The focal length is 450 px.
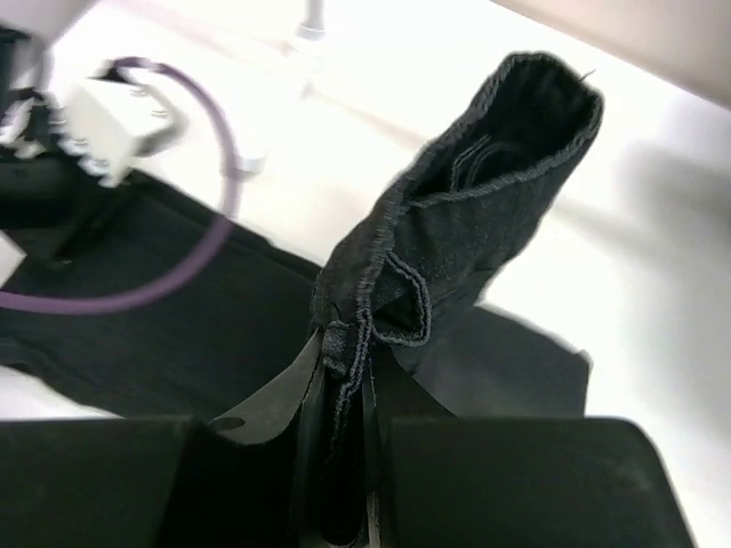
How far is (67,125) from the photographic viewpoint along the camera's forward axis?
30.6cm

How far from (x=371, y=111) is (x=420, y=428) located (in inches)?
20.33

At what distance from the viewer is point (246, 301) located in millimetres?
380

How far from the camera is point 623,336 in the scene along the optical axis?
0.455 metres

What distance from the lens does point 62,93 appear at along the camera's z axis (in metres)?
0.473

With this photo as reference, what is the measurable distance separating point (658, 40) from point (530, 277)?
36.0cm

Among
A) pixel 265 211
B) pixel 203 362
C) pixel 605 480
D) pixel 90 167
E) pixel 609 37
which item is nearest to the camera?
pixel 605 480

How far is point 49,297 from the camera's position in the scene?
0.389 m

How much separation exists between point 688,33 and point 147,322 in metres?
0.673

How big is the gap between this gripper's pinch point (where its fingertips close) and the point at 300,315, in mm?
241

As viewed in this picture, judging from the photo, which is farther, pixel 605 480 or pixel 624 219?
pixel 624 219

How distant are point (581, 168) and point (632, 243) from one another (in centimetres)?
10.2

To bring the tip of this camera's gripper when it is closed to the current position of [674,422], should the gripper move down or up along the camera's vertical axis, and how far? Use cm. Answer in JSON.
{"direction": "down", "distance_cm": 12.2}

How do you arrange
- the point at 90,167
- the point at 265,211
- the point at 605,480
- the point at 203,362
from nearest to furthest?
the point at 605,480 < the point at 90,167 < the point at 203,362 < the point at 265,211

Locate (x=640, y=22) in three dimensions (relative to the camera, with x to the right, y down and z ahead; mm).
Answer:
(331, -310, 543)

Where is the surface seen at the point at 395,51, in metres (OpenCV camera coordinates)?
(0.034, -0.272, 0.542)

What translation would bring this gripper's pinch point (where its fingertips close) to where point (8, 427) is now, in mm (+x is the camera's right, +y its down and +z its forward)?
(-22, -8, -115)

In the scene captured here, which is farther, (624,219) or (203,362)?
(624,219)

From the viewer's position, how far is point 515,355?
1.369 feet

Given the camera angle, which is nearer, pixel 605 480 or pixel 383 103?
pixel 605 480

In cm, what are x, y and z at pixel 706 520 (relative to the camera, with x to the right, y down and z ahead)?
(30.7, 22.0, 40.6)

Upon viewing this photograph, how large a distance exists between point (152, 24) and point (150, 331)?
369 mm

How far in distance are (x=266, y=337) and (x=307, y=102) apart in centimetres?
27.8

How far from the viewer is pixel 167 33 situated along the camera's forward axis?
0.513 m

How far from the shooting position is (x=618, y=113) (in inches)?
21.71

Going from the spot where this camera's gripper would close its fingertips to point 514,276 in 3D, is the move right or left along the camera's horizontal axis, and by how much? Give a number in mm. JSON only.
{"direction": "right", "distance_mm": 156}

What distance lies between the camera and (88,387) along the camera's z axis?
373mm
